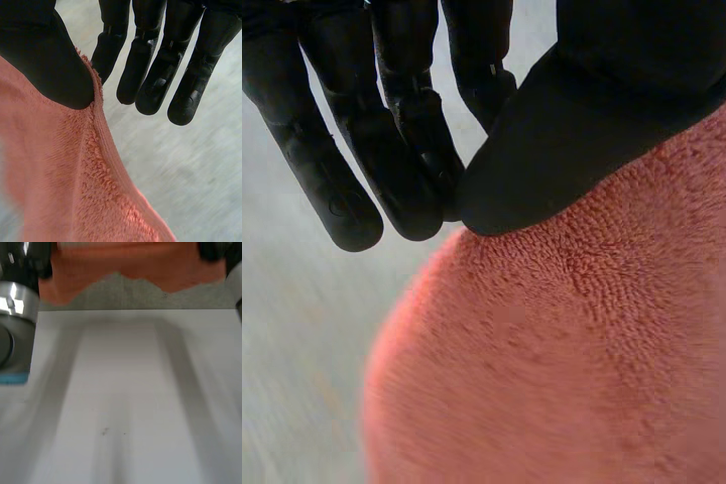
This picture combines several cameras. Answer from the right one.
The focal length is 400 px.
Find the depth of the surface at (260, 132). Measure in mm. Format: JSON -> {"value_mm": 806}
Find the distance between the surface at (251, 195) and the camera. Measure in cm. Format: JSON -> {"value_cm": 74.1}
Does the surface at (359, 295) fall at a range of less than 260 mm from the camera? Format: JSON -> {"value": false}
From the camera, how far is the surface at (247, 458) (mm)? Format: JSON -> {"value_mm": 543}
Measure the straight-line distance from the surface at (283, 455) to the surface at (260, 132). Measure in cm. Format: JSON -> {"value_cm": 62.6}
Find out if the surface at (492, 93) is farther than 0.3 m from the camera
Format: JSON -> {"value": false}
